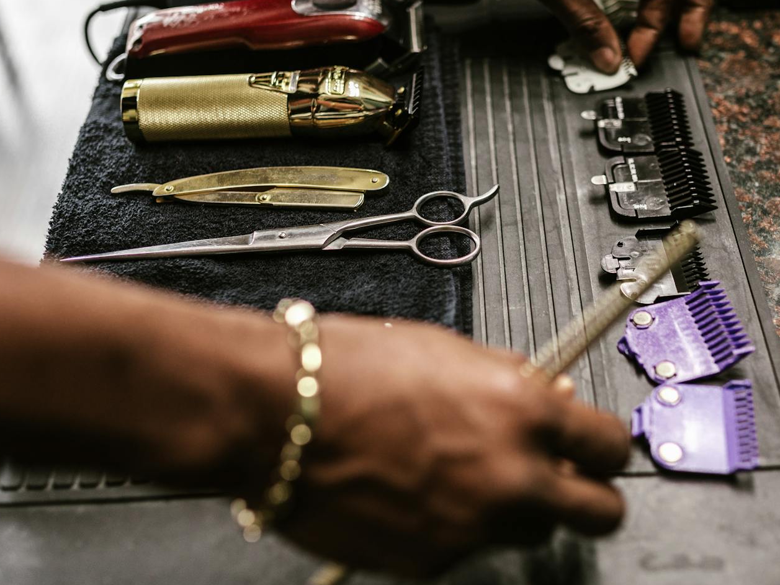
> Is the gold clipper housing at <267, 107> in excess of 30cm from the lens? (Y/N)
Y.
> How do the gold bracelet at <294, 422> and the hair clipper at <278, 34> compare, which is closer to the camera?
The gold bracelet.
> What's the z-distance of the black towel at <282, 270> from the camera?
52.8cm.
